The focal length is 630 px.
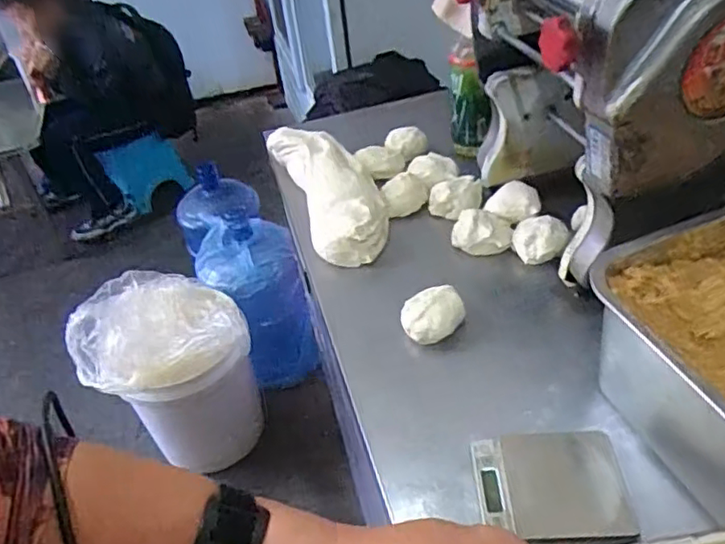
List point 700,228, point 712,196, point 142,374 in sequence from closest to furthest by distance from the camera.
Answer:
point 700,228
point 712,196
point 142,374

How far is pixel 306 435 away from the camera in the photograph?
1.736 metres

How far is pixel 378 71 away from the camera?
5.539 ft

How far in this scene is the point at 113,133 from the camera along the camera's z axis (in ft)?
7.145

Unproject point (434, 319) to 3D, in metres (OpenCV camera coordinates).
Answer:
(0.082, 0.054, 0.710)

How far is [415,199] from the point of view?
0.918m

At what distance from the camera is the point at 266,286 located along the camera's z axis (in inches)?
60.97

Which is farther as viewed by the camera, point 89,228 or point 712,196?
point 89,228

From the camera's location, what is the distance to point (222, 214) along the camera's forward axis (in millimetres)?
1663

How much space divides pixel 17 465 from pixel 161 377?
1003 millimetres

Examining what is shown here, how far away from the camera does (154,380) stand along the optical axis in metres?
1.282

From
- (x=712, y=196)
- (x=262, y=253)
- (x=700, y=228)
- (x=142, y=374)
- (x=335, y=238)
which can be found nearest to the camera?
(x=700, y=228)

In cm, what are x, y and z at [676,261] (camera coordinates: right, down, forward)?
(30.3, -1.0, 60.9)

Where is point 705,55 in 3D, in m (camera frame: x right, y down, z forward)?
(0.296, -0.187, 0.546)

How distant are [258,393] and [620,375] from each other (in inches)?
49.56

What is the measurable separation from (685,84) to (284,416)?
4.594 feet

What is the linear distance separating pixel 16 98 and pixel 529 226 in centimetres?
206.4

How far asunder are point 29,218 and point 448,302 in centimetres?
184.2

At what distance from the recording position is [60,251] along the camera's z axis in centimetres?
222.6

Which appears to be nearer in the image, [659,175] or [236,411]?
[659,175]

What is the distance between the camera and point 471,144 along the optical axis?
3.398 feet

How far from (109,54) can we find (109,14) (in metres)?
0.143

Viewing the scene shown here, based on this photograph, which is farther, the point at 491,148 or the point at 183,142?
the point at 183,142
